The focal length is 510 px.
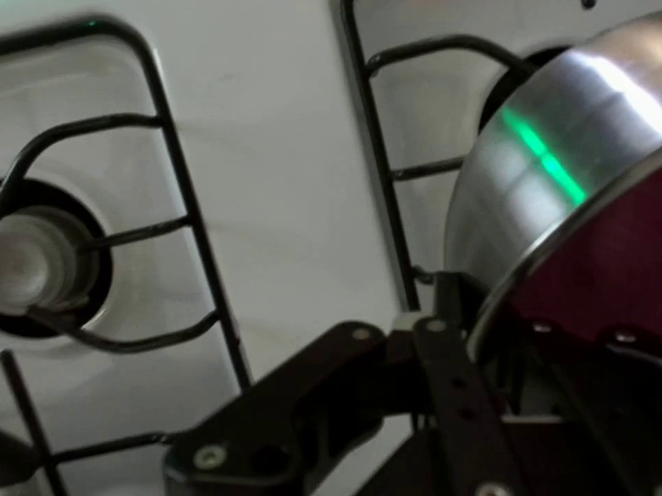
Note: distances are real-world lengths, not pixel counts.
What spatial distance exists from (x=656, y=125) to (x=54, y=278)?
31.8cm

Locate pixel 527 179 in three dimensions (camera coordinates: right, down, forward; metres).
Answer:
(0.049, -0.017, 0.123)

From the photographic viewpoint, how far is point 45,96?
304 mm

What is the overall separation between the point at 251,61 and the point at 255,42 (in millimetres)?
10

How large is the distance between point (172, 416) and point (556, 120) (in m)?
0.300

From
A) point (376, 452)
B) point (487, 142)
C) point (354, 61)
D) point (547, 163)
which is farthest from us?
point (376, 452)

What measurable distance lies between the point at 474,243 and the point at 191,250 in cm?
21.3

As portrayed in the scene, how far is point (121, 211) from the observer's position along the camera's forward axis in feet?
1.043

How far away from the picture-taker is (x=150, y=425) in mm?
338

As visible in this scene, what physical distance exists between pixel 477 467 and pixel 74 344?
0.322 metres

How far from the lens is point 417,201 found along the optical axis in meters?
0.299

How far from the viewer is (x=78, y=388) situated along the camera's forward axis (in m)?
0.339

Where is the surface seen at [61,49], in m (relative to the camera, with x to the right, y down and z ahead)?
(-0.149, -0.110, 0.293)

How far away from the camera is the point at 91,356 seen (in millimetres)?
335

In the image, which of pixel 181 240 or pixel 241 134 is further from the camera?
pixel 181 240

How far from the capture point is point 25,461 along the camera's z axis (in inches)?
10.09

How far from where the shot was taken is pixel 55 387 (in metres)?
0.340

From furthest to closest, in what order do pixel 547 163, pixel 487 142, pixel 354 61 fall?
1. pixel 354 61
2. pixel 487 142
3. pixel 547 163

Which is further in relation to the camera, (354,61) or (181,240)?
(181,240)

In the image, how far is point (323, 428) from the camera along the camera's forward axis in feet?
0.378

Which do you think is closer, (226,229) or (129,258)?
(226,229)

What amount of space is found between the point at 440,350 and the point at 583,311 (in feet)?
0.372

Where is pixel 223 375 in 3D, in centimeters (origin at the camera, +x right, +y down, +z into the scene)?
(-6.7, 8.0, 32.2)
